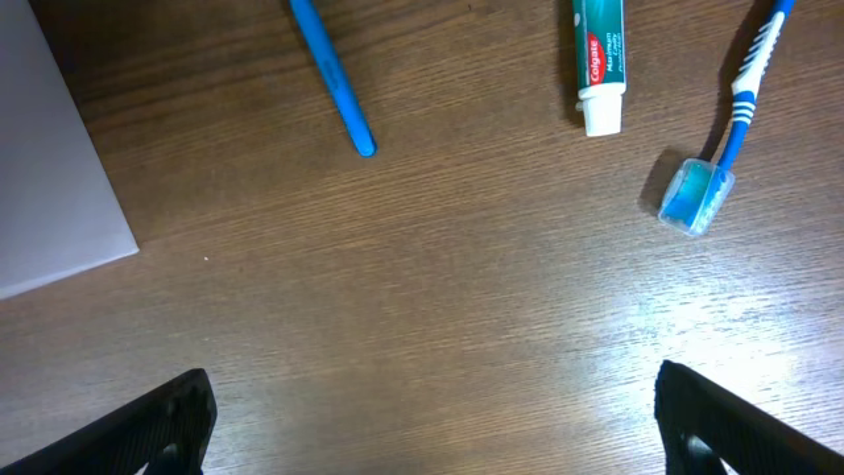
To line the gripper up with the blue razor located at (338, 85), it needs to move 0.043 m to the left.
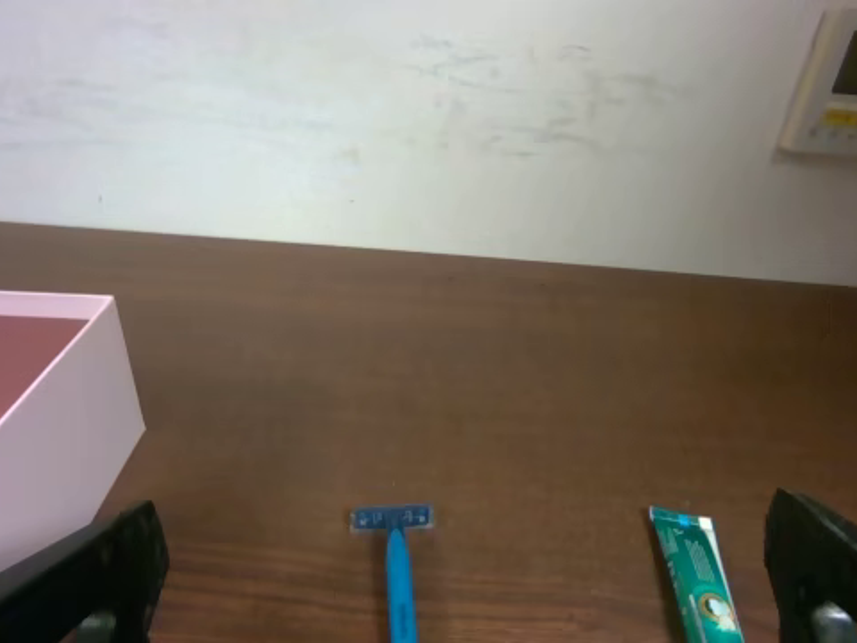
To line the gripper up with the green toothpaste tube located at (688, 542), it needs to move 0.127 m to the right.
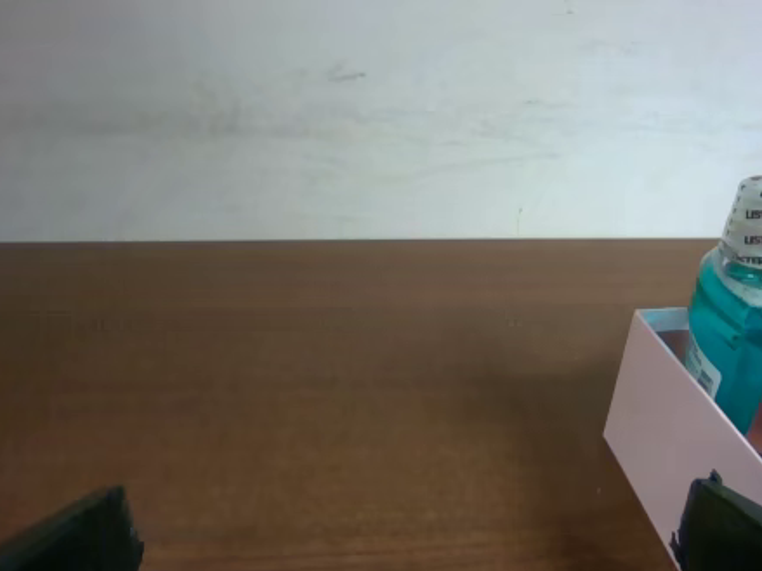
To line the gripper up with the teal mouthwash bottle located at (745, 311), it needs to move 0.143 m to the right.
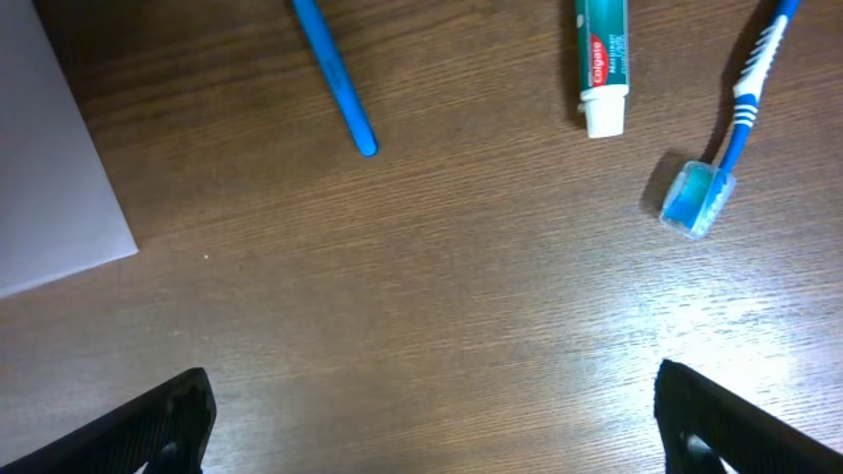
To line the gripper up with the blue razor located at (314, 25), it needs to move 0.054 m to the left.
